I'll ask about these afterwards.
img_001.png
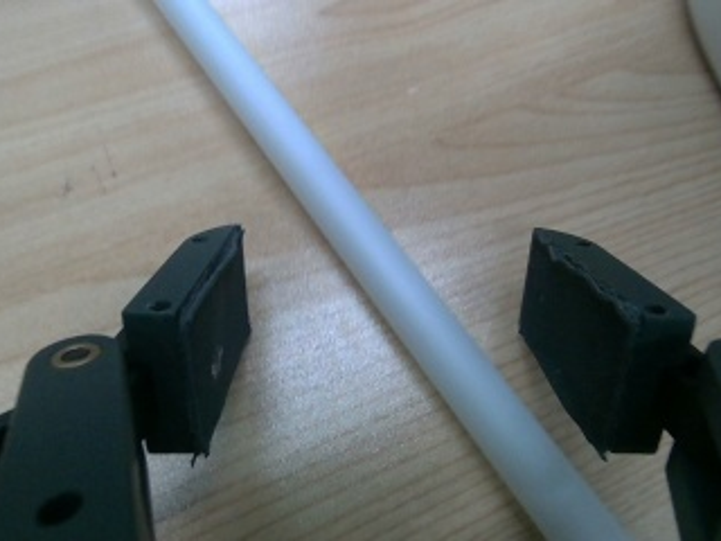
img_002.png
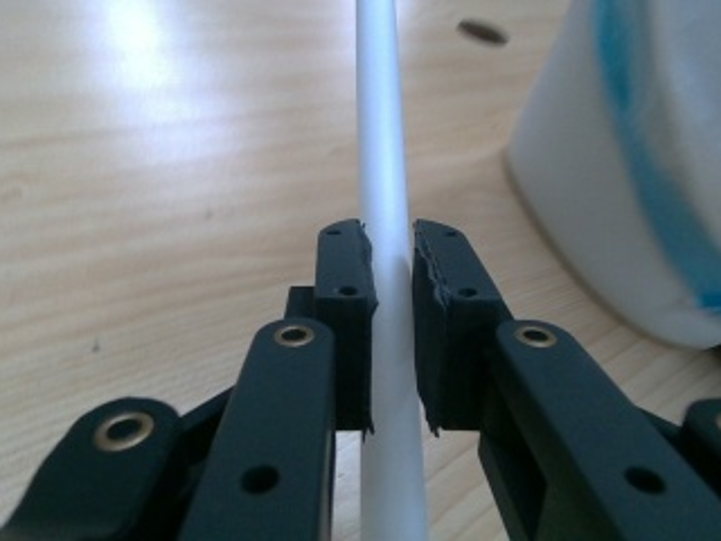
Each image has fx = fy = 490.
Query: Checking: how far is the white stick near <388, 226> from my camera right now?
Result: Approx. 12.2 centimeters
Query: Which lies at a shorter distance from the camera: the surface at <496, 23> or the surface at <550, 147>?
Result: The surface at <550, 147>
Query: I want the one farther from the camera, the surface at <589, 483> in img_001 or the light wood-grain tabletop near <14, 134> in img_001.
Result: The light wood-grain tabletop near <14, 134> in img_001
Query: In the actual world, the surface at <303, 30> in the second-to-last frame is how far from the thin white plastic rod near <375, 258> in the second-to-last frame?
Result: Approx. 7.6 centimeters
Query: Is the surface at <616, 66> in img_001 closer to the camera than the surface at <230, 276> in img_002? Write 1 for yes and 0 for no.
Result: 1
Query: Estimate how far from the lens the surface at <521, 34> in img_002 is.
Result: Approx. 46.3 centimeters
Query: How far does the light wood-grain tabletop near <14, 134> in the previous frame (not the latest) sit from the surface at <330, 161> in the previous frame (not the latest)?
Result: Approx. 8.0 centimeters
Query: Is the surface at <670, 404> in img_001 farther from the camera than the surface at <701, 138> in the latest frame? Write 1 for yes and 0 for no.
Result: 0
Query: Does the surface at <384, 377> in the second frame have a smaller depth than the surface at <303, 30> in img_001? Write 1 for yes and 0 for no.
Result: 1
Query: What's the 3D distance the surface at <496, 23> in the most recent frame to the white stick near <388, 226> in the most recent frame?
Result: Approx. 43.0 centimeters
